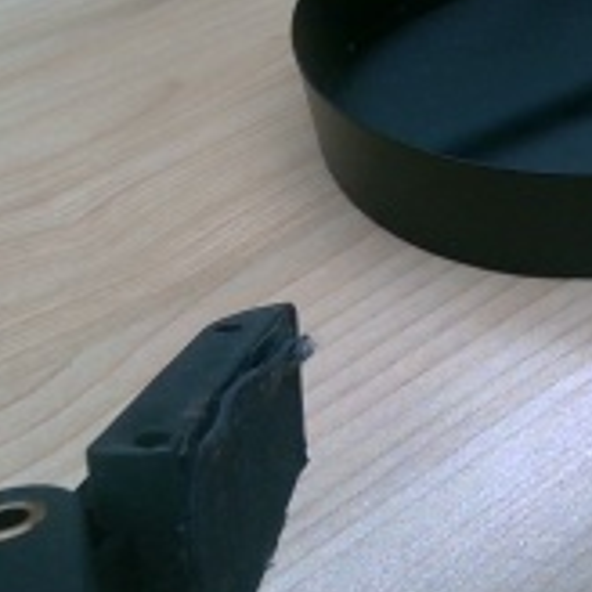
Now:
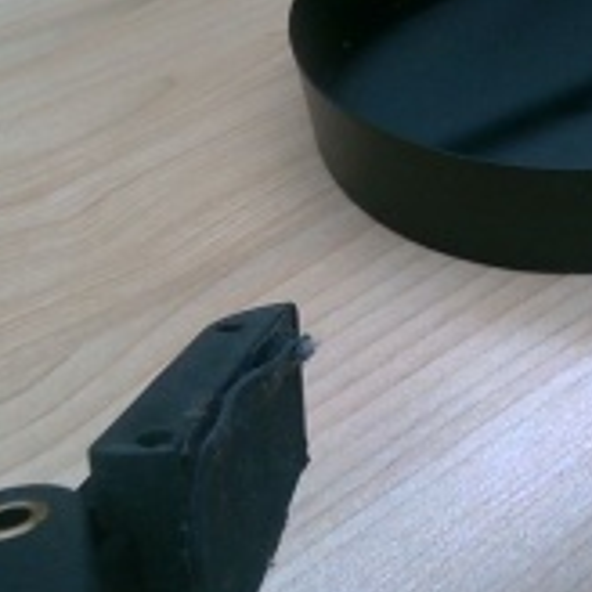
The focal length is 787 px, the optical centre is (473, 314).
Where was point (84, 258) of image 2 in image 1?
[88, 262]
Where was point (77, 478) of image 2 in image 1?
[76, 479]
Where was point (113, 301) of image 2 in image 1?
[116, 306]
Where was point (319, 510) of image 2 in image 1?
[318, 517]
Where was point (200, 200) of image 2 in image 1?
[203, 204]
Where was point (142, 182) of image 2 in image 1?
[146, 186]
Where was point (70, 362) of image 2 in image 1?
[72, 367]
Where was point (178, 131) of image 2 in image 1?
[183, 135]
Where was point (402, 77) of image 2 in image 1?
[406, 80]
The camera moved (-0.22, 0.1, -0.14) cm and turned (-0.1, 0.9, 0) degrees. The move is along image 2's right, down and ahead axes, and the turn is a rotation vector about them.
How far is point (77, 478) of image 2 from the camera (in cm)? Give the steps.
Same point in image 1: (76, 479)
Lens distortion: small
Without the rotation = (76, 479) rotated by (0.1, -0.9, 0) degrees = (61, 479)
Disparity in x = 61 - 77 = -16 px
Pixels from centre = 61 - 473 = -412 px
Depth = (focal length * move right - pixels from centre * move ahead) / disparity = (787 * (-0.22) - (-412) * (-0.14)) / (-16) = (-173.14 - 57.68) / (-16) = -230.82 / (-16) = 14.4 cm
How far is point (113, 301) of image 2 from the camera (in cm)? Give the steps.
Same point in image 1: (116, 306)
Lens distortion: small
Without the rotation = (116, 306) rotated by (0.1, -0.9, 0) degrees = (101, 305)
Disparity in x = 101 - 113 = -12 px
Pixels from centre = 101 - 473 = -372 px
Depth = (focal length * move right - pixels from centre * move ahead) / disparity = (787 * (-0.22) - (-372) * (-0.14)) / (-12) = (-173.14 - 52.08) / (-12) = -225.22 / (-12) = 18.8 cm
